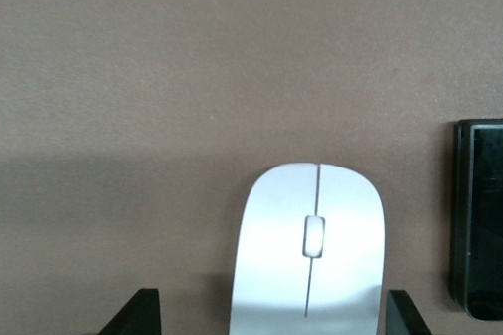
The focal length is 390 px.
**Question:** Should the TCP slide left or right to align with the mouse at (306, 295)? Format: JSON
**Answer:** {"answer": "right"}

